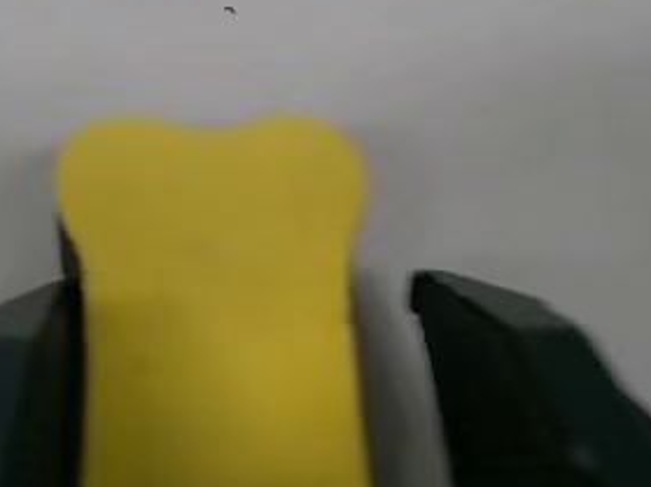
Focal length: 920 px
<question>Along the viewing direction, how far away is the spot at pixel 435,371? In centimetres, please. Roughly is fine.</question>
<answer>10</answer>
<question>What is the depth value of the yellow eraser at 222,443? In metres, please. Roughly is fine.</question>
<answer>0.09</answer>
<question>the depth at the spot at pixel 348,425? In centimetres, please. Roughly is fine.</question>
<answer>9</answer>
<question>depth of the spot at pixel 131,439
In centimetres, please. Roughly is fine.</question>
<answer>9</answer>
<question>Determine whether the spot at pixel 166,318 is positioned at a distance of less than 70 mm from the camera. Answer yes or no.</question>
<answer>no</answer>
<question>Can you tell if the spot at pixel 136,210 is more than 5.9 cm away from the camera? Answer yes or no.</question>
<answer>yes</answer>
